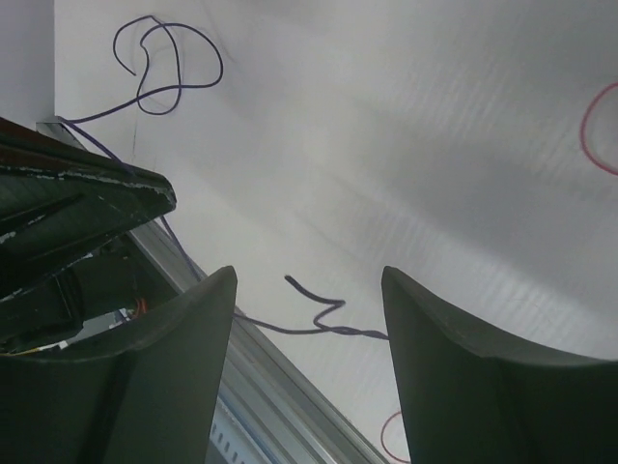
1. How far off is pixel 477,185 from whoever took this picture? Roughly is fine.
18 centimetres.
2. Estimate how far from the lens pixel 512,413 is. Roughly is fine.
5 centimetres.
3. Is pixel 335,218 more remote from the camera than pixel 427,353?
Yes.
